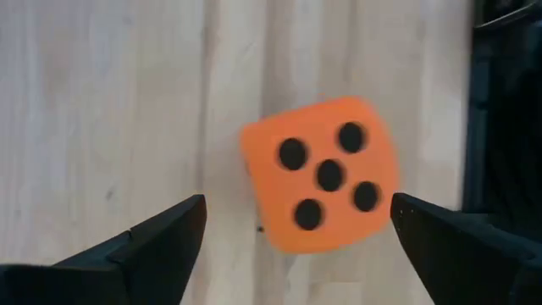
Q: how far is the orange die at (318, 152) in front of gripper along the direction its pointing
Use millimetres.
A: 38 millimetres
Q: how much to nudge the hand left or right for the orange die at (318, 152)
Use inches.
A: Right: 0.5 inches
